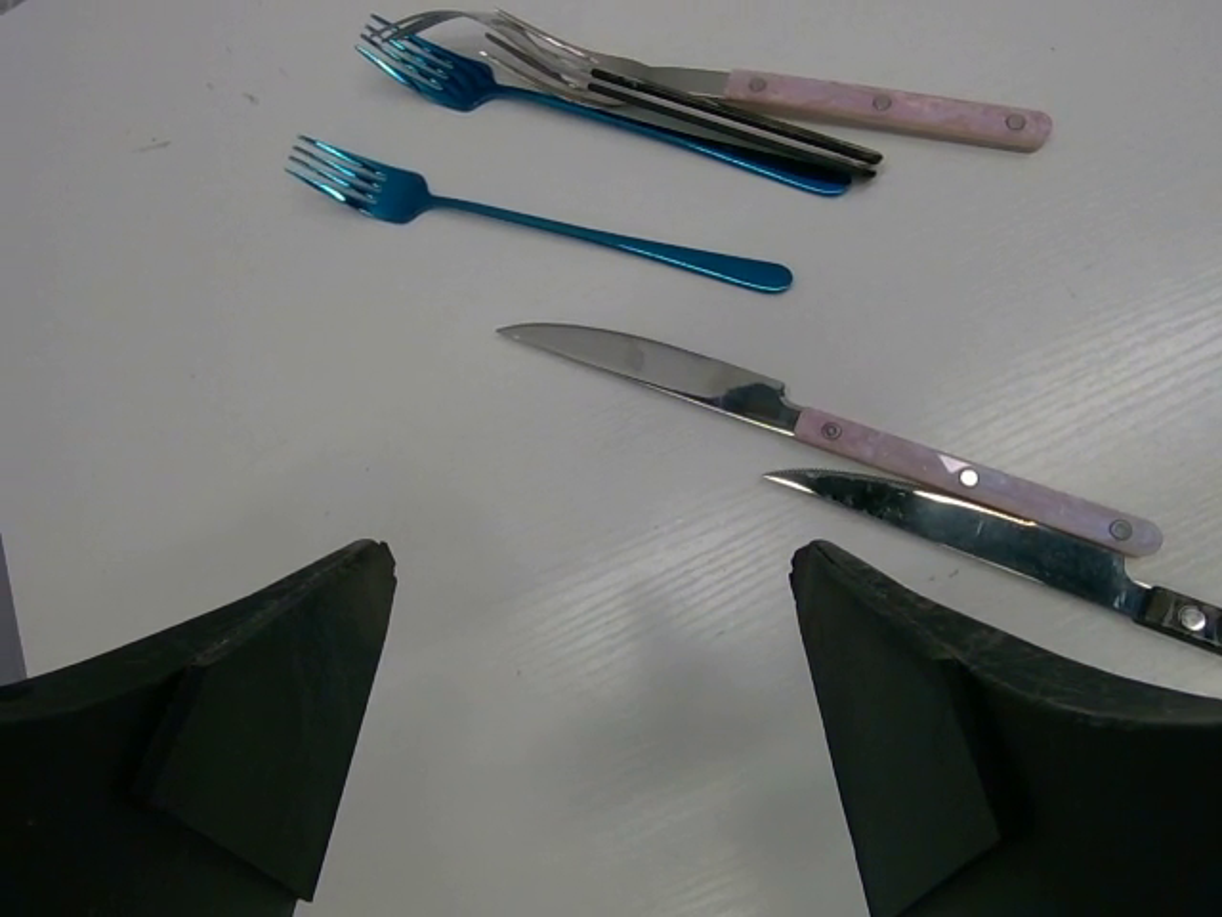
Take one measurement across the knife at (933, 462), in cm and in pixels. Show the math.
Real size ~ 22.2 cm
Opposite edges: (540, 322), (1160, 543)
Size in the image = sqrt((1160 - 540)**2 + (543 - 322)**2) = 658 px
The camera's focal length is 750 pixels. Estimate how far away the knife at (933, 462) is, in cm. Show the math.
Depth = focal length * real size / size in the image = 750 * 22.2 / 658 = 25.3 cm
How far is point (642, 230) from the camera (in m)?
0.290
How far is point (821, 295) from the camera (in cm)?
26.9
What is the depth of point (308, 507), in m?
0.301
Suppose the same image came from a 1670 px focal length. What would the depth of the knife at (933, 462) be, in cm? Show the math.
Depth = focal length * real size / size in the image = 1670 * 22.2 / 658 = 56.3 cm
